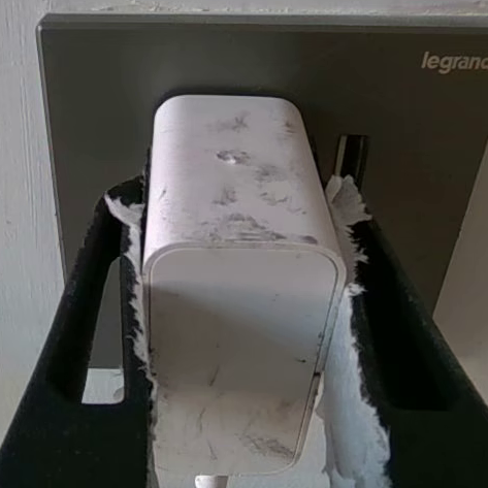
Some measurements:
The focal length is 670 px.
[request] farther from camera: the wall socket or the adapter?
[reply] the wall socket
[request] need distance the wall socket to the adapter
[reply] 6.8 centimetres
[request] how wide the adapter is?
[reply] 2.9 centimetres
[request] Measure longest side of the adapter.
[reply] 7.2 centimetres
